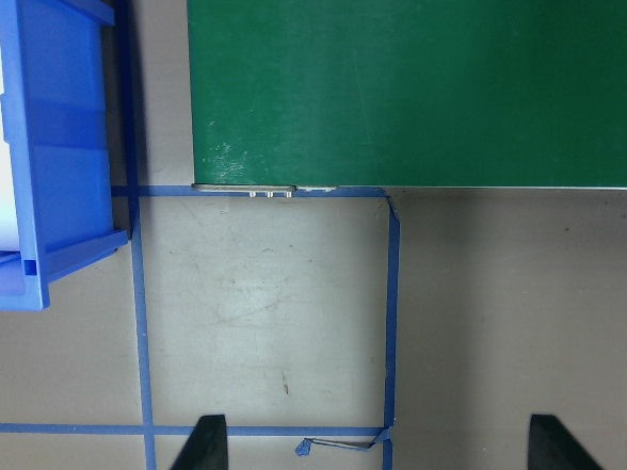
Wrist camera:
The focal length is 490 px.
Prompt: In the image, to point at the white foam @ (5, 244), up or down for the end effector? Answer in a sentence.
Response: In image space, the end effector points at the white foam @ (5, 244) after moving up.

Prompt: Looking at the image, is the white foam @ (5, 244) situated on the gripper's left or right? Answer in a sentence.
Response: In the photo, the white foam @ (5, 244) is found to the left of the gripper.

Prompt: Approach-axis distance from fingertips to the white foam @ (5, 244), please. Answer in a sentence.
Response: In the gripper's forward direction, the gap from the tips to the white foam @ (5, 244) measures 29.0 cm.

